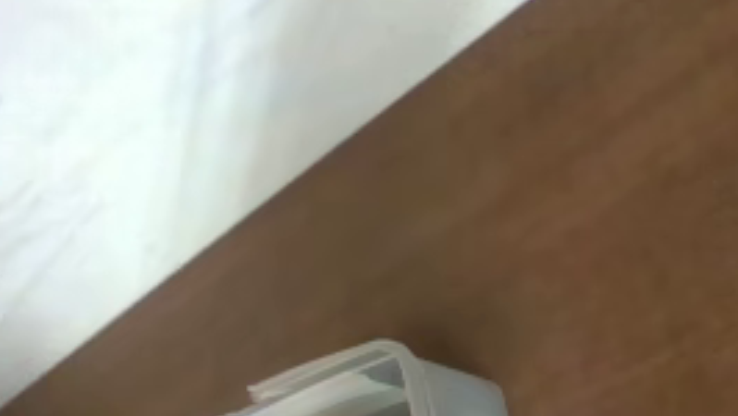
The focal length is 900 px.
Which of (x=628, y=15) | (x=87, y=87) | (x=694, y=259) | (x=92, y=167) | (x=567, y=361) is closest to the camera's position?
(x=694, y=259)

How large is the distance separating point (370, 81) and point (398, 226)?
0.093m

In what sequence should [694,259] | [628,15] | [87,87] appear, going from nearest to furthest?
1. [694,259]
2. [628,15]
3. [87,87]

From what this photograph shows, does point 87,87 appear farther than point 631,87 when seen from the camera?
Yes

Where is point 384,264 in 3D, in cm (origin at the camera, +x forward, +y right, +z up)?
(58.6, 1.2, -3.7)

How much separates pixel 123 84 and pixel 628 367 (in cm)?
32.5

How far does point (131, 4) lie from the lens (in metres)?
0.505

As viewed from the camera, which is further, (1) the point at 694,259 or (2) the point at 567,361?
(2) the point at 567,361

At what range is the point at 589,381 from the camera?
464mm

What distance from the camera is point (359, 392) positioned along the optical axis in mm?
492

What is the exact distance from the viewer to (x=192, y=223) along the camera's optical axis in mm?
683

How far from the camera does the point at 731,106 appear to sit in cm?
45.0

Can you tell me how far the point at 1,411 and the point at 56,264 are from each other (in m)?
0.241

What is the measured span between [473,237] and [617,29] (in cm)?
14.6

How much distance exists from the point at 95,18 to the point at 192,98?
8.1 cm

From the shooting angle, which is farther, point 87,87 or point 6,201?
point 6,201

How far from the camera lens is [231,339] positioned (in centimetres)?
66.7

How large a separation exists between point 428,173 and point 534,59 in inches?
3.81

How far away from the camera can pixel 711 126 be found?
454 millimetres

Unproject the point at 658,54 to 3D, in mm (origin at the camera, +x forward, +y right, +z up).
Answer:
(488, 159, 85)

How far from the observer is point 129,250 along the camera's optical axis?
69.6 cm

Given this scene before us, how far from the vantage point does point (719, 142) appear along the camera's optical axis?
449mm

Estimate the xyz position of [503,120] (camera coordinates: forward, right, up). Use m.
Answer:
(0.550, 0.083, 0.053)
